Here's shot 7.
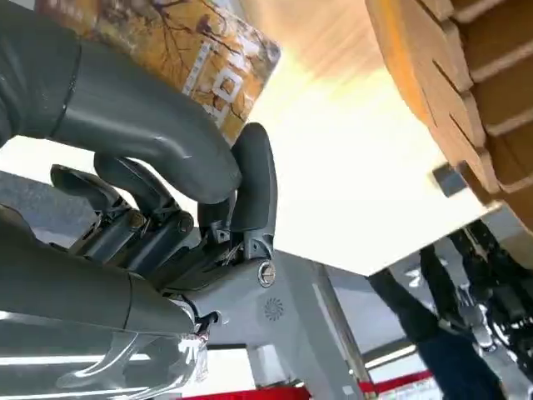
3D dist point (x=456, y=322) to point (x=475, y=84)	1.85 metres.
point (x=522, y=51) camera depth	0.12 metres.
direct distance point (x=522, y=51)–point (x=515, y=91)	0.02 metres.
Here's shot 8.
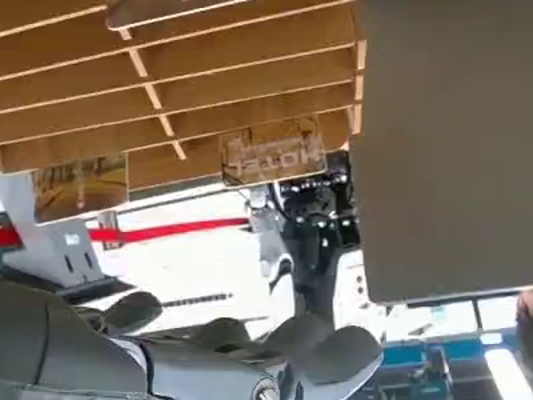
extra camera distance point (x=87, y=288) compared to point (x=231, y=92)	1.28 metres.
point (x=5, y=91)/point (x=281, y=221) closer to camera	Point (x=5, y=91).
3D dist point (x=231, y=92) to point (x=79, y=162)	0.10 metres.
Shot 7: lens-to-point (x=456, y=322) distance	1.69 metres.
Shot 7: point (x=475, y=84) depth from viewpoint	0.14 metres.
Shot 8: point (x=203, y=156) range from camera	0.33 metres.
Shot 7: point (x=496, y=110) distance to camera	0.14 metres.
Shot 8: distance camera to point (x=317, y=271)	2.18 metres.
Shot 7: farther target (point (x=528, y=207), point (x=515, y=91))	Point (x=528, y=207).
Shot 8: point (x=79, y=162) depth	0.31 metres.
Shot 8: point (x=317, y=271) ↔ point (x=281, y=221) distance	0.23 metres.
